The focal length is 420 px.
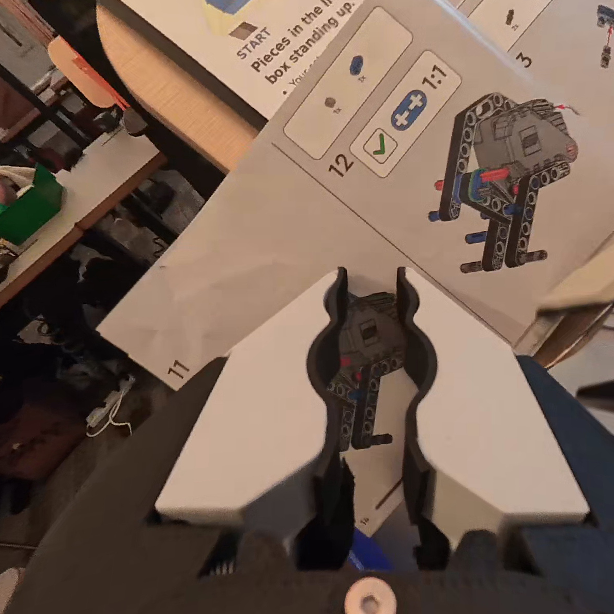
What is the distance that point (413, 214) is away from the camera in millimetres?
145

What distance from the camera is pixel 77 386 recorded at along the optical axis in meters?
2.097

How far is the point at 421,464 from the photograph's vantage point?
0.221ft

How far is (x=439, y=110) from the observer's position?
0.142 m

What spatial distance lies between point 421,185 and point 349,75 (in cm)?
4.5

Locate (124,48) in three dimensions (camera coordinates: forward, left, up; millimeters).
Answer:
(166, 63, 93)

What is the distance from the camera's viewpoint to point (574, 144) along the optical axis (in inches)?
5.37

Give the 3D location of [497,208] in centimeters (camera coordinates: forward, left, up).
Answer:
(14.0, -7.0, 3.6)

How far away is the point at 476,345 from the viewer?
92 mm

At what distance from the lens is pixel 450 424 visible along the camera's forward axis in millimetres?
73

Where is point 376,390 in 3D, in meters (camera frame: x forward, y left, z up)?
(0.158, -0.029, -0.033)

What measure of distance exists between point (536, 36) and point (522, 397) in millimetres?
159

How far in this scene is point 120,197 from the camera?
1.392 meters

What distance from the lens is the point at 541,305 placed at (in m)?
0.137
